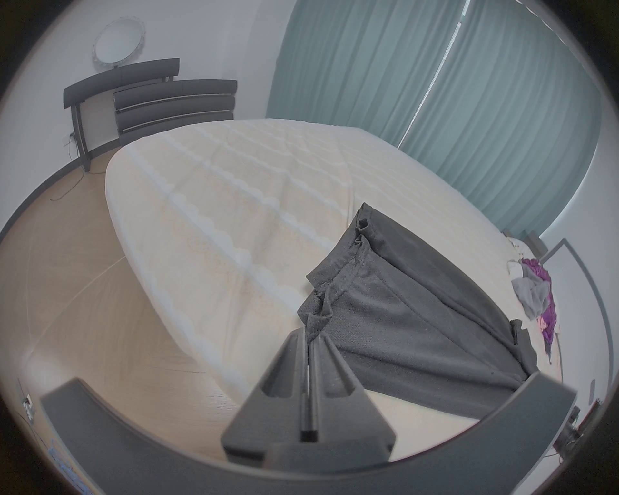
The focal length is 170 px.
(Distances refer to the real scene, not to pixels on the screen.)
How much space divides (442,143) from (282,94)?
180.1 centimetres

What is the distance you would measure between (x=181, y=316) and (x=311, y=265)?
12.2 cm

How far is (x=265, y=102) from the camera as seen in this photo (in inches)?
65.28

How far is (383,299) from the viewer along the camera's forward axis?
0.154 meters

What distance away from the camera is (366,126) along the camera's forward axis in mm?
1304

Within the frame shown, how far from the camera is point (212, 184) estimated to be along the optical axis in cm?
19.2

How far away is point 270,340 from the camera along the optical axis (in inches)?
4.30

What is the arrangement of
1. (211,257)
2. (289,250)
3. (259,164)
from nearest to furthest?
1. (211,257)
2. (289,250)
3. (259,164)

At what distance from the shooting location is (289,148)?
34.3 centimetres

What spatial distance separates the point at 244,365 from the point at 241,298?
0.050 metres

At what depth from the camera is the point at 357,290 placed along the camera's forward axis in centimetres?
15.0

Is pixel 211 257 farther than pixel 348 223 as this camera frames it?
No

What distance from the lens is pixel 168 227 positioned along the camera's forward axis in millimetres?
137

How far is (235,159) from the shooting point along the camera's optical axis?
0.249 metres

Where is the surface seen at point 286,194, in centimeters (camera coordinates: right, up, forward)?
(-3.1, 7.1, 22.0)

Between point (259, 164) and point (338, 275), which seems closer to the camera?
point (338, 275)

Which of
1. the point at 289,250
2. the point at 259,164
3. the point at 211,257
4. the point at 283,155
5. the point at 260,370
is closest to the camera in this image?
the point at 260,370

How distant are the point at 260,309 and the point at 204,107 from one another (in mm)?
1991

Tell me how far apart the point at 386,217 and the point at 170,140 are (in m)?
0.427

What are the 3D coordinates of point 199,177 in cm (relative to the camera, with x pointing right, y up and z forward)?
(-15.1, 9.7, 19.4)

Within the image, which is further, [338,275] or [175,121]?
[175,121]

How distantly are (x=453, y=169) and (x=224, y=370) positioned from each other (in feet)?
5.869

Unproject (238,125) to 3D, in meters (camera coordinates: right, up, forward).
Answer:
(-0.190, 0.329, 0.370)
